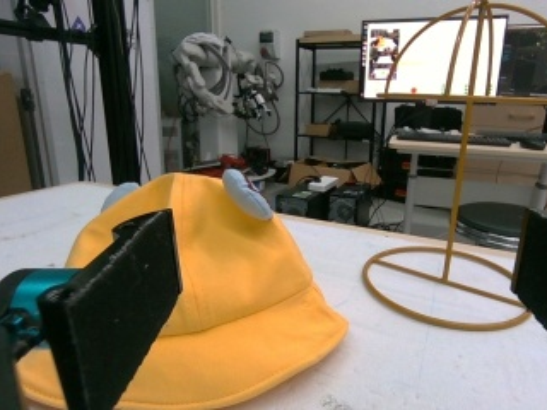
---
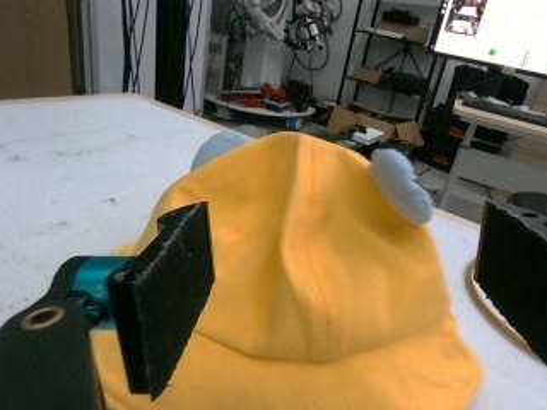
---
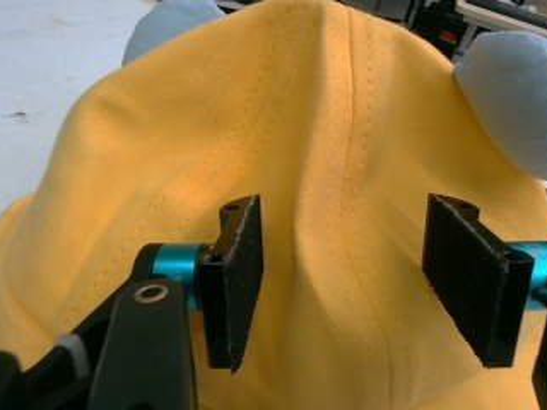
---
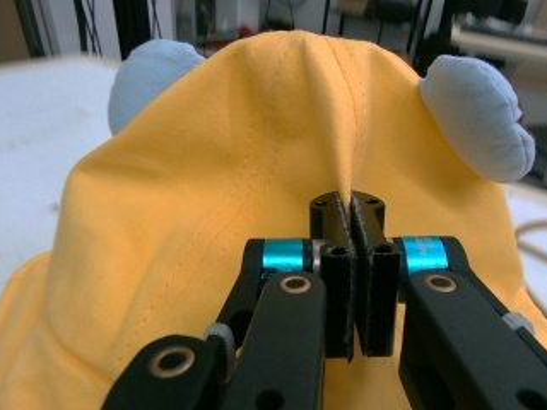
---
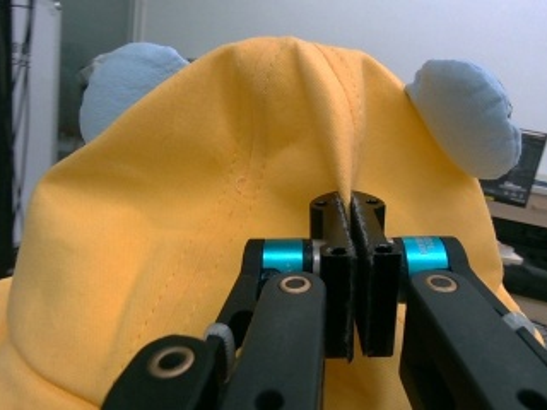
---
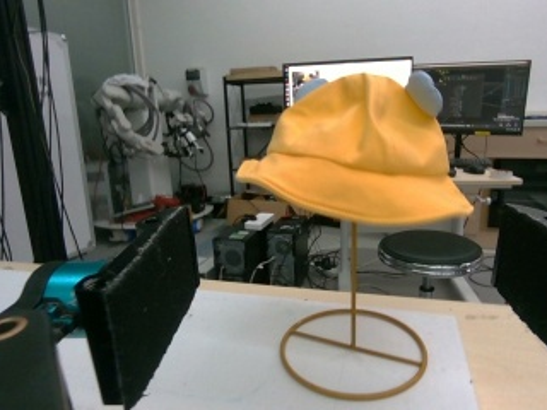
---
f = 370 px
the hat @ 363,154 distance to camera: 29.4 centimetres
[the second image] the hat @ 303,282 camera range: 17.3 centimetres
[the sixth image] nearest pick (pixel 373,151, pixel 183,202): pixel 373,151
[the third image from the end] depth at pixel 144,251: 14.6 centimetres
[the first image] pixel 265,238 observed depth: 26.1 centimetres
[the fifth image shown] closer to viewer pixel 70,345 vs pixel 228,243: pixel 70,345
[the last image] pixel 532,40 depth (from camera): 246.2 centimetres
